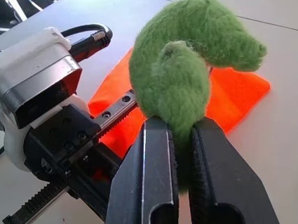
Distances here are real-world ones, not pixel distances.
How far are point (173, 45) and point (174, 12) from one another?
0.018m

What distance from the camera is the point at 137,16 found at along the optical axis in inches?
19.34

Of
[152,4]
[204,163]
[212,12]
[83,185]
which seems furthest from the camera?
[152,4]

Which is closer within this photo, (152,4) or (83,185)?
(83,185)

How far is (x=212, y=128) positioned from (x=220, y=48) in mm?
33

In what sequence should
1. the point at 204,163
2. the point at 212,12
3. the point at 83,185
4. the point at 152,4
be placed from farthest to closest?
the point at 152,4 → the point at 83,185 → the point at 212,12 → the point at 204,163

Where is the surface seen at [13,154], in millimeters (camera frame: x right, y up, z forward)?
(-92, -29, 187)

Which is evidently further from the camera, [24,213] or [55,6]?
[55,6]

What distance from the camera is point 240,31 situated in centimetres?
9.9

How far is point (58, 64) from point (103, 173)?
0.070 m

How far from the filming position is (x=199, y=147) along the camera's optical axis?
2.95 inches

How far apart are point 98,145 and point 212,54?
0.337 ft

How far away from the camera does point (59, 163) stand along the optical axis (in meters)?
0.162

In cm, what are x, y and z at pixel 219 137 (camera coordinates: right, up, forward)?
(2.0, -0.7, 7.8)

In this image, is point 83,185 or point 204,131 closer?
point 204,131

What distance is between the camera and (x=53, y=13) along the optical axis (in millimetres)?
644

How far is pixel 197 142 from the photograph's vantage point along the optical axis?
7.7 centimetres

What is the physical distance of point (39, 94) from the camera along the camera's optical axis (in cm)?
14.6

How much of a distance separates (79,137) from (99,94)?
0.144 meters

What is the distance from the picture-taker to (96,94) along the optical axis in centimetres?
31.2

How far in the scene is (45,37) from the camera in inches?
6.21

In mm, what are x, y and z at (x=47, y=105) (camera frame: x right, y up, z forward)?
(-60, 4, 166)

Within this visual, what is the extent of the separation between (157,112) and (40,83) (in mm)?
83
